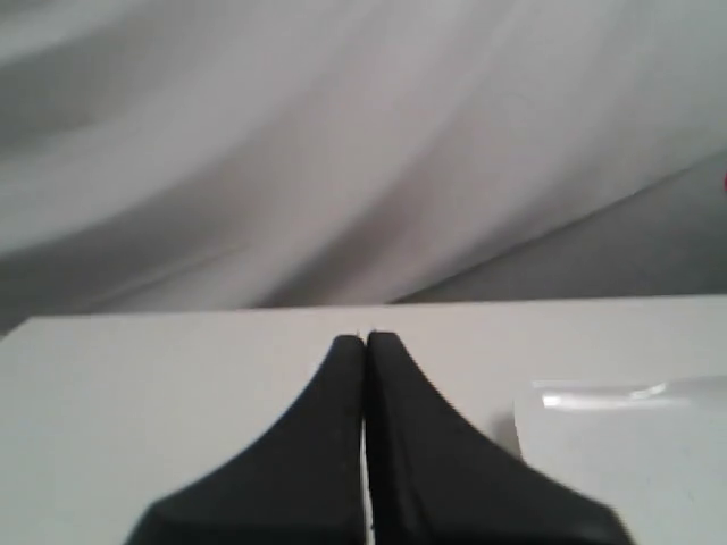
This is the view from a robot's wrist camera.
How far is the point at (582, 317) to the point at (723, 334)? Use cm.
13.4 centimeters.
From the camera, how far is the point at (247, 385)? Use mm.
564 millimeters.
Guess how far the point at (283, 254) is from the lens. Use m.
0.945 meters.
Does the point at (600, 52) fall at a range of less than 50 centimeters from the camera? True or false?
False.
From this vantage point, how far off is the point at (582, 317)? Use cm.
64.0 centimeters.
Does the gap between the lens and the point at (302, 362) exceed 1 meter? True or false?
False.
